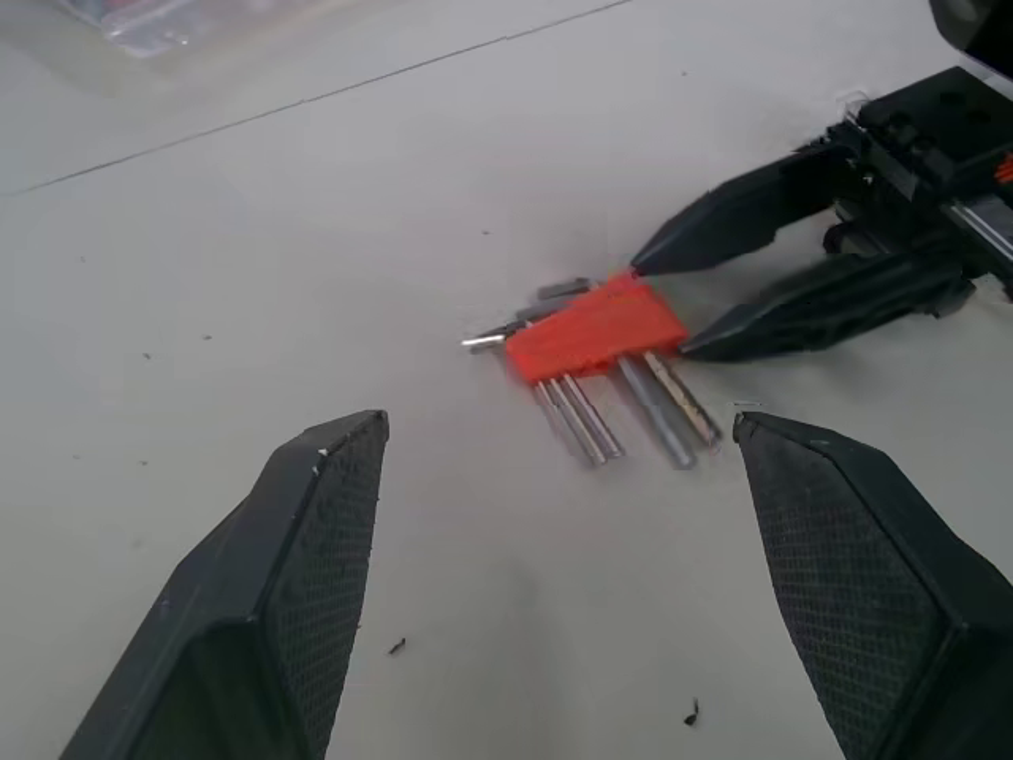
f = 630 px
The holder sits one hundred seventy-nine millimetres from the camera.
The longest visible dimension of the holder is fifty millimetres.
